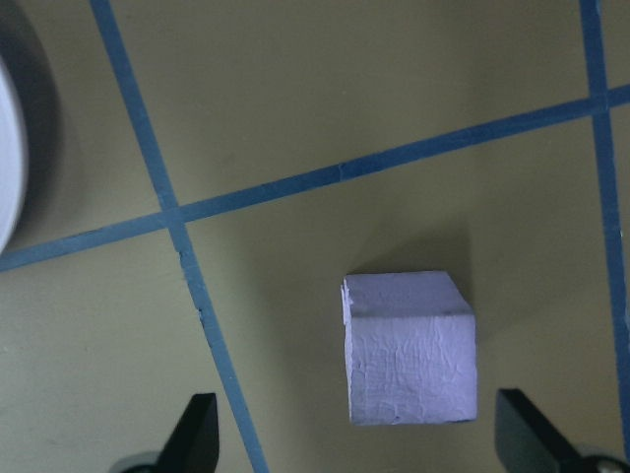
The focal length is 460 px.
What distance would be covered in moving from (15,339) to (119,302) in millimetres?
71

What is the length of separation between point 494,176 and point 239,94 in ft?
0.476

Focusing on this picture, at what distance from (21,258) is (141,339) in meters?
0.083

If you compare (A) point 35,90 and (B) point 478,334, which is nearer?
(A) point 35,90

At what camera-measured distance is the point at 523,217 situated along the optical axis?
25.6 cm

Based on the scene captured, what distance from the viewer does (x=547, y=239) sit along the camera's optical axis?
260mm

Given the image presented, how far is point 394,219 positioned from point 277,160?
0.073 m

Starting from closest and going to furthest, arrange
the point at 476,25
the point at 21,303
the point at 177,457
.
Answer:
1. the point at 177,457
2. the point at 476,25
3. the point at 21,303

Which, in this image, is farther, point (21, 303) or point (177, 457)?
point (21, 303)

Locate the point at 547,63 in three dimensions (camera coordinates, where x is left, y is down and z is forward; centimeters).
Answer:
(-11.8, -8.8, 23.5)

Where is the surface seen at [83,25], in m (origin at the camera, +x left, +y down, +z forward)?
(0.121, -0.107, 0.231)

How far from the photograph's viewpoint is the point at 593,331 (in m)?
0.274

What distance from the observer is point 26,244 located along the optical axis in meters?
0.261

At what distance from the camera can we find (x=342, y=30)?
0.232m

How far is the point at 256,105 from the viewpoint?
24.1 centimetres

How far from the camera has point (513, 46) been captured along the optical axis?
23.4cm

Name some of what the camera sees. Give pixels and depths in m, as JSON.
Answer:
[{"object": "block", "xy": [409, 348], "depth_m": 0.212}]

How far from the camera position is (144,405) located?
28.8 cm
